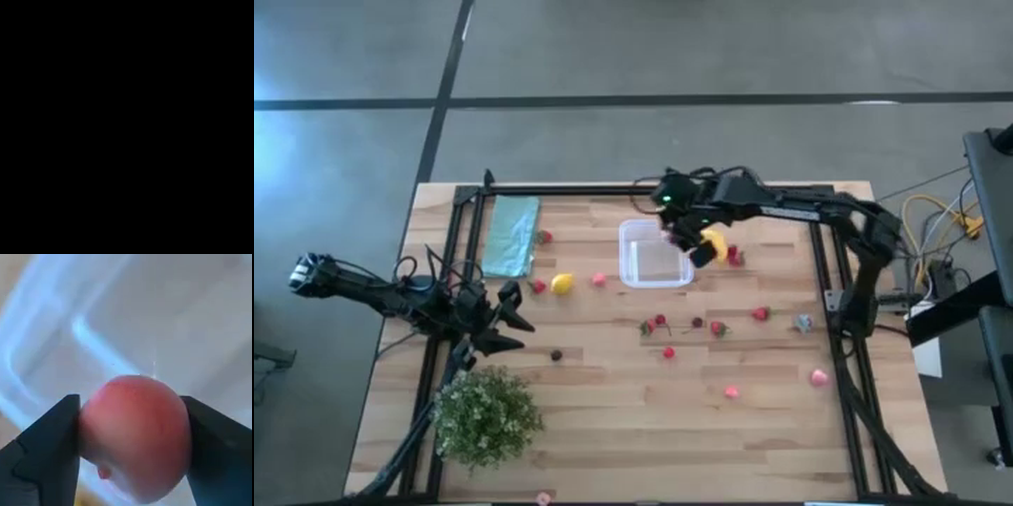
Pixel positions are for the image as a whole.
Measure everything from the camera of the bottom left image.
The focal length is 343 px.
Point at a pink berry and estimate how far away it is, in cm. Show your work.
Position in the image: (134, 439)
Edges: (93, 395), (184, 476)
Span in the image = √((184 - 93)² + (476 - 395)²) = 122 px
Real span ≈ 3.2 cm
Distance from the camera = focal length × real span / span in the image = 343 × 3.2 / 122 = 9.0 cm
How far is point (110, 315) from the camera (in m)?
0.230
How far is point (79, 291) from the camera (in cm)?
23.0
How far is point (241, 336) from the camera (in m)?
0.201
